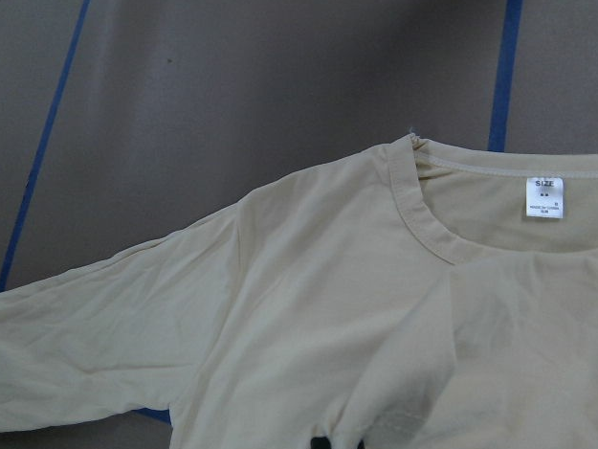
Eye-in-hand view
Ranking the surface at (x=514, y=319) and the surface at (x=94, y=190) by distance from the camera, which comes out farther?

The surface at (x=94, y=190)

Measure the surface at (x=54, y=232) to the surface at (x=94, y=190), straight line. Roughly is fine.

5 cm

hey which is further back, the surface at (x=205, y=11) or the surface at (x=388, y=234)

The surface at (x=205, y=11)

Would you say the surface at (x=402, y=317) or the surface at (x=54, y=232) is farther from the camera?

The surface at (x=54, y=232)

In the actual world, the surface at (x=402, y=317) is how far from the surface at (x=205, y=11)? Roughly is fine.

31 cm

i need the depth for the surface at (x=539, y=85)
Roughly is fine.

29 cm

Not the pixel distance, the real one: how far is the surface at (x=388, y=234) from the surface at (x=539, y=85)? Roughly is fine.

14 cm

